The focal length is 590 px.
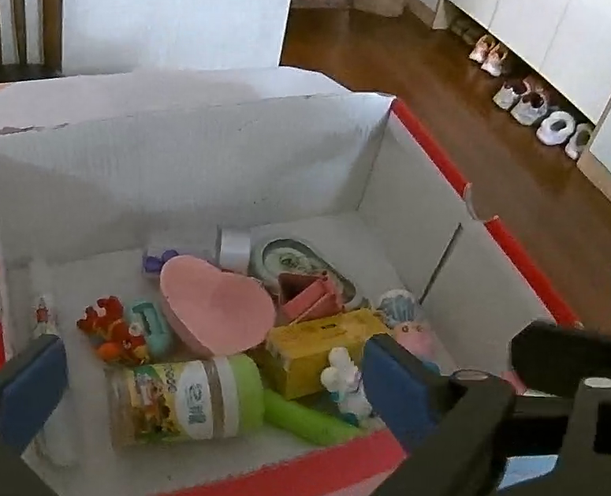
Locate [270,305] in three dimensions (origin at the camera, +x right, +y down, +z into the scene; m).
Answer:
(-0.022, 0.036, 0.365)

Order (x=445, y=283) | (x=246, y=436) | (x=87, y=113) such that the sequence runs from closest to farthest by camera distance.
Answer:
(x=246, y=436), (x=445, y=283), (x=87, y=113)

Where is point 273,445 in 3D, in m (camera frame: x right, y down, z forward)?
(-0.016, 0.111, 0.319)

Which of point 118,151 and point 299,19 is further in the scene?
point 299,19

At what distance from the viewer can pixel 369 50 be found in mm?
2328

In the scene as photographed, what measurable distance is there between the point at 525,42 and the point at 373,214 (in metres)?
1.998

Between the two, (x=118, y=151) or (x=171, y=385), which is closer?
(x=171, y=385)

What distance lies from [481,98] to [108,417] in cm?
221.2

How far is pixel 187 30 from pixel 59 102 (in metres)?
0.829

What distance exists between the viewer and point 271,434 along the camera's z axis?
1.065 ft

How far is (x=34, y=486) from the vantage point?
64 mm

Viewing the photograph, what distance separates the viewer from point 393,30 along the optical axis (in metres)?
2.523

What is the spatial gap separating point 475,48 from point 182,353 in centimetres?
237.9

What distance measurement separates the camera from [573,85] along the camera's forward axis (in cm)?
195.0

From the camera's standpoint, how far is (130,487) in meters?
0.282

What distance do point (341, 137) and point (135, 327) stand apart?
19.1 cm

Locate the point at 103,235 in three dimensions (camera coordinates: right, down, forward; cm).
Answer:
(-13.2, -0.7, 37.1)

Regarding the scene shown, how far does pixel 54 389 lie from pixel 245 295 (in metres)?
0.240

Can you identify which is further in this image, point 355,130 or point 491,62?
point 491,62

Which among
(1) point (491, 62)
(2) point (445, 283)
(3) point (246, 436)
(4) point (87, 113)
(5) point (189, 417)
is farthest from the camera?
(1) point (491, 62)

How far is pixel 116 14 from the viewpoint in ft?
3.684

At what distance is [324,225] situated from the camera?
44.9cm

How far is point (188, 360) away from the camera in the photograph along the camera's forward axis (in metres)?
0.333
